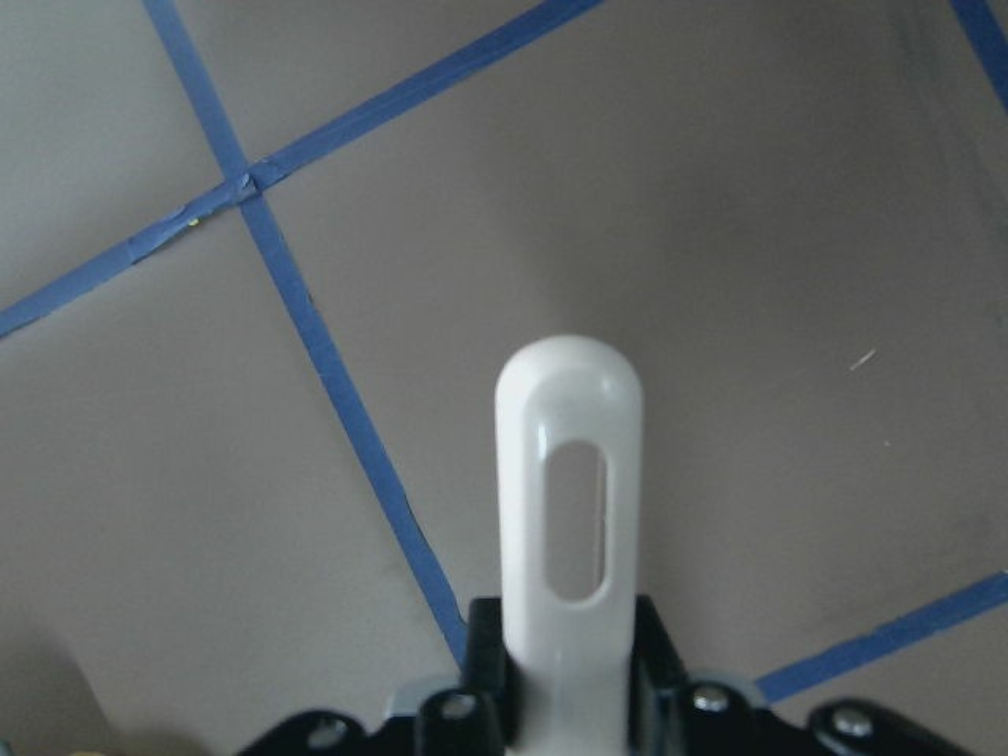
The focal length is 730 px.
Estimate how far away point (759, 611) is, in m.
0.248
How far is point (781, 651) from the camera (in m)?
0.248
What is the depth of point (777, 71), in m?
0.241
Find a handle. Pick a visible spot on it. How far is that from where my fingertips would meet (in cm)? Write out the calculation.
Where the fingertips would meet: at (561, 643), depth ~ 16.0 cm
Handle: at (569, 389), depth ~ 12.9 cm
Forward = object depth - fingertip depth = 12.9 - 16.0 = -3.1 cm
Right of the fingertips ~ -0.1 cm
Down from the fingertips ~ -5.6 cm
Straight-line distance = sqrt(forward**2 + right**2 + down**2) = sqrt((-3.1)**2 + (-0.1)**2 + (-5.6)**2) = 6.4 cm
